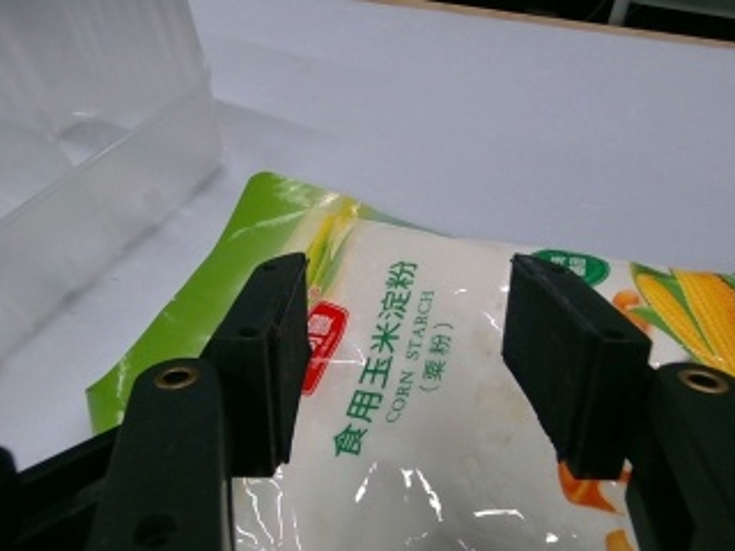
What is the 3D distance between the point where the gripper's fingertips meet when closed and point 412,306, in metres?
0.061

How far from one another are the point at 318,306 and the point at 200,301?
0.160 feet

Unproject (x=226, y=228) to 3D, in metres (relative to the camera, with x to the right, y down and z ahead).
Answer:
(-0.063, -0.021, 0.222)

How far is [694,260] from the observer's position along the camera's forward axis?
21.1 centimetres

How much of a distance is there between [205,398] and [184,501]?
0.016 m

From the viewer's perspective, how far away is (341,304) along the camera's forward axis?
7.26 inches

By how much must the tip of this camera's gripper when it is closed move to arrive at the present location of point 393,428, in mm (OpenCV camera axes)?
(0, 39, 37)

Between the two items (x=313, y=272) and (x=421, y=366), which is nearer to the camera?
(x=421, y=366)

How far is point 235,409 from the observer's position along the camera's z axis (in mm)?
74

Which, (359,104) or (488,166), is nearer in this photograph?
(488,166)

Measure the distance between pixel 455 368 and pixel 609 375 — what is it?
87mm

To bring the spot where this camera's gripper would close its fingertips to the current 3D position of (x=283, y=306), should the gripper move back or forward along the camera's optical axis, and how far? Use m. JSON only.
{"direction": "back", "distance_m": 0.031}

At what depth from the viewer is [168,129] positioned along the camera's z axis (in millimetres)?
222

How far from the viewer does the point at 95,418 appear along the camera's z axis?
0.572 ft

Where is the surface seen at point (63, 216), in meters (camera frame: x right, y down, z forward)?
(-0.118, -0.023, 0.192)

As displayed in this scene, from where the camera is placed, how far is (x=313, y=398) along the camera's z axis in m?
0.161

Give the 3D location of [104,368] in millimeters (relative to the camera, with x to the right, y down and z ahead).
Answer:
(-102, 36, 192)

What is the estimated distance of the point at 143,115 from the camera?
29.5 centimetres

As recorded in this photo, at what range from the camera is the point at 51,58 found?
0.944ft

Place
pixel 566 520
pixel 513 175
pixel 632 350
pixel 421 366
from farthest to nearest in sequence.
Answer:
pixel 513 175, pixel 421 366, pixel 566 520, pixel 632 350

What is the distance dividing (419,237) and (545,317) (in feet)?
0.349

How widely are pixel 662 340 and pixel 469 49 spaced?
265mm

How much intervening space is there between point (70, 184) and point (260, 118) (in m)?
0.138

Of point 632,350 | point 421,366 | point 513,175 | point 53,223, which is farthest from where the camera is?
point 513,175

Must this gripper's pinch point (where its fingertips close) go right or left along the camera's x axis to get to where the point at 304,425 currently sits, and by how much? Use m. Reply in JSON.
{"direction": "left", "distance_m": 0.028}

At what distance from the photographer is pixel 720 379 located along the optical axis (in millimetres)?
67

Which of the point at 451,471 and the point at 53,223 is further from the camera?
the point at 53,223
